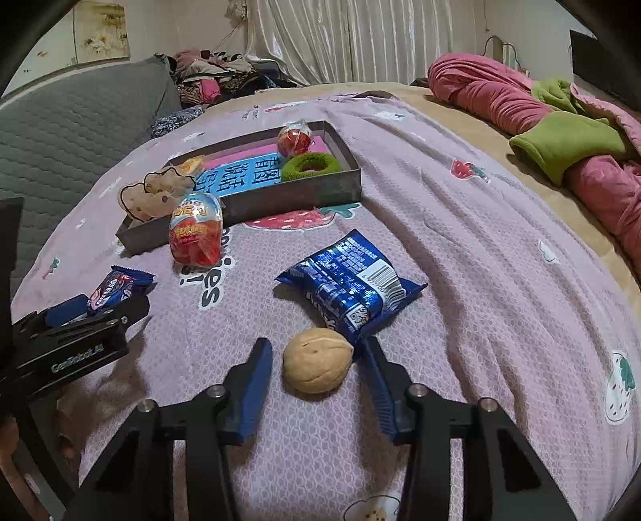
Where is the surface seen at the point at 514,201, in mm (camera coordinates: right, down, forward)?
(236, -95, 214)

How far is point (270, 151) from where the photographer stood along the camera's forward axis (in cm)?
36.6

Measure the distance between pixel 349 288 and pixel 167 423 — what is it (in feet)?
0.36

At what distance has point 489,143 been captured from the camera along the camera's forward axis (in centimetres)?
37.3

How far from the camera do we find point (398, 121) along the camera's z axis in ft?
1.38

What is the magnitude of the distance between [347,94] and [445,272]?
797 mm

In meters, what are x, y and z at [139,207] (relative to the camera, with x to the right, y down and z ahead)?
(-0.225, -0.091, 0.240)

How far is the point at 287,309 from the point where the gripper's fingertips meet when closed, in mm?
38

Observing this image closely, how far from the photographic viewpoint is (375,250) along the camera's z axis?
0.16m

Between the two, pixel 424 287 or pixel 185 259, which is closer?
pixel 424 287

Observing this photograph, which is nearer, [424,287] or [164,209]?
[424,287]

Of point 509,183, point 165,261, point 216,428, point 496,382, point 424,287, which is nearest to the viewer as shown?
point 216,428

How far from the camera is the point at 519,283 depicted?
0.14 meters

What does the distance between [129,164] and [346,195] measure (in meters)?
0.72

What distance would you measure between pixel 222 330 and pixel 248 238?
101 mm

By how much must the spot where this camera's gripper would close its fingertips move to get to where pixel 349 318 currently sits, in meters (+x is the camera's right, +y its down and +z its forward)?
(0.015, -0.017, -0.005)

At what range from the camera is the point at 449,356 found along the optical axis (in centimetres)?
12.3

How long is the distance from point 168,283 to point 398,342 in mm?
196

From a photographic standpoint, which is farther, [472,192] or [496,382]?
[472,192]

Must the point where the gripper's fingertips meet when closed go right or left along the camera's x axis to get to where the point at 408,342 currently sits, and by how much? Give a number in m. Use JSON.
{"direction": "right", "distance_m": 0.051}

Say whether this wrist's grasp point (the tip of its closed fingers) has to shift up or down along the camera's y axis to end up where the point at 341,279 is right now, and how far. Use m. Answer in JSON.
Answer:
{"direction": "up", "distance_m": 0.037}

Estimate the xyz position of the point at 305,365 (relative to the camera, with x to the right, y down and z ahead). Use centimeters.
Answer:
(-0.6, 3.9, 10.8)

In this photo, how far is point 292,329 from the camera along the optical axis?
0.476 feet

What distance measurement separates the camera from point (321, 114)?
0.47m

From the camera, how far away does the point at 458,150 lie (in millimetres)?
321

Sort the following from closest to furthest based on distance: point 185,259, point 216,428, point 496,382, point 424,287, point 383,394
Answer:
1. point 216,428
2. point 383,394
3. point 496,382
4. point 424,287
5. point 185,259

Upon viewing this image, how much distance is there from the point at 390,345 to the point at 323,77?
2.69 metres
